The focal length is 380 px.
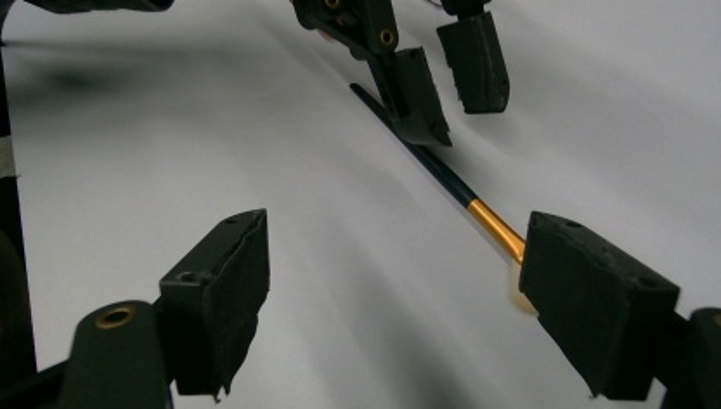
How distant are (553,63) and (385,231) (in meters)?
0.141

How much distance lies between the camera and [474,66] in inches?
6.31

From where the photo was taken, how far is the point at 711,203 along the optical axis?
0.153 m

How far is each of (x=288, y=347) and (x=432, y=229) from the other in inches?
3.06

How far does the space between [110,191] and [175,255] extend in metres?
0.071

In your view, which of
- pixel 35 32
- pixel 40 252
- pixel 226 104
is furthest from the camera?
pixel 35 32

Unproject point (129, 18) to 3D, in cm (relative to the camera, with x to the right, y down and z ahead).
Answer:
(-20.5, -16.5, 33.0)

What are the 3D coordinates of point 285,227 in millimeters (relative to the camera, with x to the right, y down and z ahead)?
(-36, 11, 180)

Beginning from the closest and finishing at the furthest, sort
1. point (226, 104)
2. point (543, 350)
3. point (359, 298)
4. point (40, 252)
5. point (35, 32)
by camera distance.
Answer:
point (543, 350), point (359, 298), point (40, 252), point (226, 104), point (35, 32)

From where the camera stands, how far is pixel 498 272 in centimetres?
15.2

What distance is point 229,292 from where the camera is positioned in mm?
71

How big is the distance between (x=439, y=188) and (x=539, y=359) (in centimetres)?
8.2

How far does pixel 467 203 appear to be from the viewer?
168 mm

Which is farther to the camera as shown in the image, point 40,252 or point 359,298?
point 40,252

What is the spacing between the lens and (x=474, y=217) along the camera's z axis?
167 mm

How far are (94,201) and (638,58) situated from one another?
313mm

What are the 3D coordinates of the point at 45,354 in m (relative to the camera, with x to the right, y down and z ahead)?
(-0.138, 0.066, 0.164)

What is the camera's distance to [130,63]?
28.7 cm

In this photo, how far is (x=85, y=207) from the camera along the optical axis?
210 mm

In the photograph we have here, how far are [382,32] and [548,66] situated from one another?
13.0cm

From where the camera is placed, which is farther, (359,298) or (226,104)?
(226,104)

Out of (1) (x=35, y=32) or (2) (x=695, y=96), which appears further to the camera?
(1) (x=35, y=32)

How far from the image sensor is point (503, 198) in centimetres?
17.0
